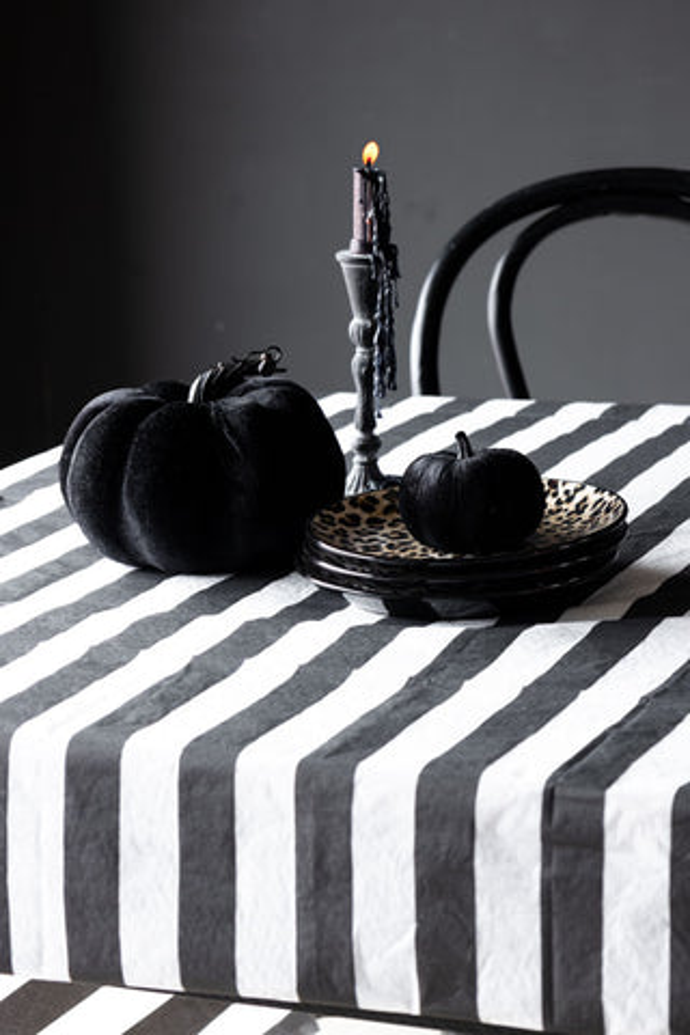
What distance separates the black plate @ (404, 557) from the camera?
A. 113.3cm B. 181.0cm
B.
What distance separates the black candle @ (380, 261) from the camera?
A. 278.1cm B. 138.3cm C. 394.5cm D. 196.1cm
D.
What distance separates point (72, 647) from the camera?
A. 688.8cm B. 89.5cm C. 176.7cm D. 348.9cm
C.
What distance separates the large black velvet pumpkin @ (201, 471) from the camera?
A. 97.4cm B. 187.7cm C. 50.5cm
B.
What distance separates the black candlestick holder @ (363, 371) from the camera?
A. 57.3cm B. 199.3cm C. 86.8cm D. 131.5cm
B.
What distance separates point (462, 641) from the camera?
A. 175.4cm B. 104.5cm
A.
